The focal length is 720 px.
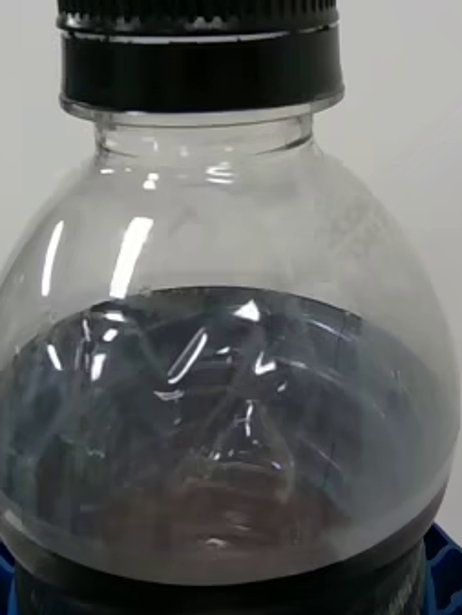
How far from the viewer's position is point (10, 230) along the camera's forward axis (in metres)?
0.56

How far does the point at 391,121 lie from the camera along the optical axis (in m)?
0.31

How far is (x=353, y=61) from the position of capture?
31.4 centimetres

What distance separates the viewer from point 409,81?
0.30 metres

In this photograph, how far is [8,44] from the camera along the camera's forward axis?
504 millimetres

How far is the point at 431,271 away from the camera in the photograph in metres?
0.31

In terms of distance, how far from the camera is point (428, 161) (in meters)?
0.30
